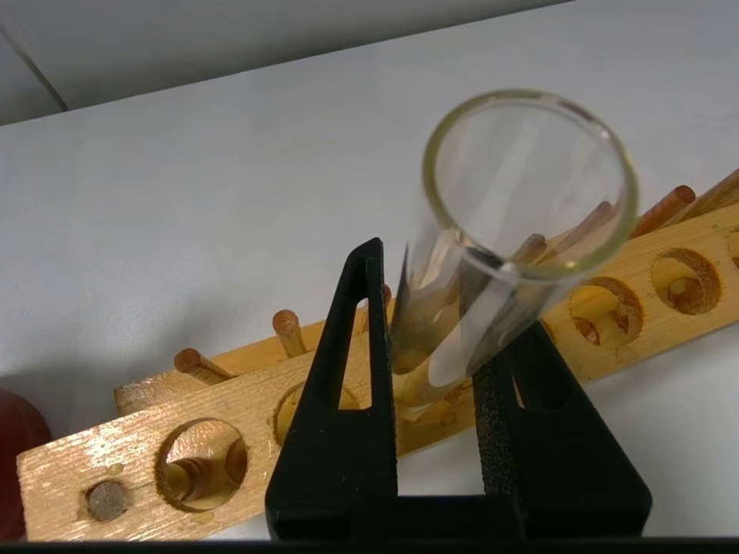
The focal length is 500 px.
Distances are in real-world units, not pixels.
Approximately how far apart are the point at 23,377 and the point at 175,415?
0.13 metres

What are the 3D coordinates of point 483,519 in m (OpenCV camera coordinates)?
(0.014, 0.030, 0.062)

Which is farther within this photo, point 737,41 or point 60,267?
point 737,41

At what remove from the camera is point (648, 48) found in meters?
0.30

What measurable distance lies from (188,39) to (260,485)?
231 millimetres

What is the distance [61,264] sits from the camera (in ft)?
0.75

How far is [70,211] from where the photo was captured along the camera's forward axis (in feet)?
0.78

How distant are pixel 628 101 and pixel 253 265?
0.754 ft

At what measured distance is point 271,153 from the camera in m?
0.26

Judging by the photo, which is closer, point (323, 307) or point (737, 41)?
point (323, 307)

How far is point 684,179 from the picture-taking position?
0.26m

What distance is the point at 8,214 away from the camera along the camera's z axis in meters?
0.24

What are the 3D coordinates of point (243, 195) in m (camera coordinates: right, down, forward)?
(-0.062, -0.040, 0.246)

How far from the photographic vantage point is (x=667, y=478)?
209mm

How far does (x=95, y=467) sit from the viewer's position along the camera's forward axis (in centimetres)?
12.0

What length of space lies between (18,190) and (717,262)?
29.3cm

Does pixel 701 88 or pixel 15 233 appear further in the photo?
pixel 701 88

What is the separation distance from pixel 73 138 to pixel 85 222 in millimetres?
50

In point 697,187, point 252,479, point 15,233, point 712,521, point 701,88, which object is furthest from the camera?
point 701,88

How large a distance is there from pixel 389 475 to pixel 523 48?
0.947 ft

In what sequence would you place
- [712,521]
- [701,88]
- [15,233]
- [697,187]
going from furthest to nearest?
[701,88]
[697,187]
[15,233]
[712,521]

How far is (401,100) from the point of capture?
272 mm

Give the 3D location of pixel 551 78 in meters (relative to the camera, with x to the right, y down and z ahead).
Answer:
(0.106, -0.115, 0.283)
